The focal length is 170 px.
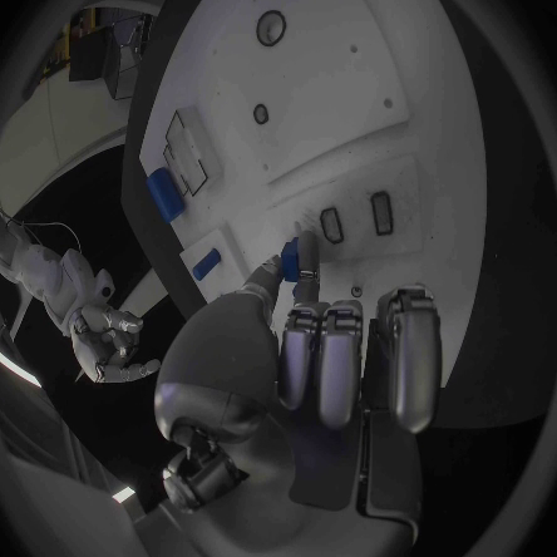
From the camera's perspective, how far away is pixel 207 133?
138mm

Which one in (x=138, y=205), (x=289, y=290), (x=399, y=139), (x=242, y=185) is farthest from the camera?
(x=138, y=205)

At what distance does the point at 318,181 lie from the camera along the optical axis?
0.12m

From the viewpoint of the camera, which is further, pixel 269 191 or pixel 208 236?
pixel 208 236

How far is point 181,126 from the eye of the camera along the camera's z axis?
0.12 m

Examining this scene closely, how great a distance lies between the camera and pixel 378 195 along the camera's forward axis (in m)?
0.09

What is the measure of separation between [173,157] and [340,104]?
17.9 cm

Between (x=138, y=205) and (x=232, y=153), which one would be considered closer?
(x=232, y=153)

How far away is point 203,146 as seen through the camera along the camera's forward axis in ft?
0.45

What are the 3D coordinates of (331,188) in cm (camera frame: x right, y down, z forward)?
(3.6, -4.9, 10.7)

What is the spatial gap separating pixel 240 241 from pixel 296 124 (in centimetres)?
12.6

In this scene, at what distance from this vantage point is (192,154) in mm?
140

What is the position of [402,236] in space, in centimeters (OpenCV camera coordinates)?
(8.3, -2.3, 9.6)

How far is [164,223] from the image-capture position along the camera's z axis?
0.29 meters

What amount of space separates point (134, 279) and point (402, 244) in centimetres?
162.8

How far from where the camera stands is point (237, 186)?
15.7 cm

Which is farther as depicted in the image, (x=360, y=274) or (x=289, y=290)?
(x=289, y=290)

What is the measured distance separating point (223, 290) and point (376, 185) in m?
0.23

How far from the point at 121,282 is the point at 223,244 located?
143.2cm

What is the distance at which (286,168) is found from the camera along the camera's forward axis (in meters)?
0.12

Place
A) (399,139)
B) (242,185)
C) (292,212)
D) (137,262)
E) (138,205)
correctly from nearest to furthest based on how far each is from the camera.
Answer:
(399,139), (292,212), (242,185), (138,205), (137,262)

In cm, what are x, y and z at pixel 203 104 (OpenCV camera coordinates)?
(-7.0, -13.4, 12.2)

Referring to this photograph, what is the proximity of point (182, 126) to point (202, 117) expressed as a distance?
2.2 centimetres
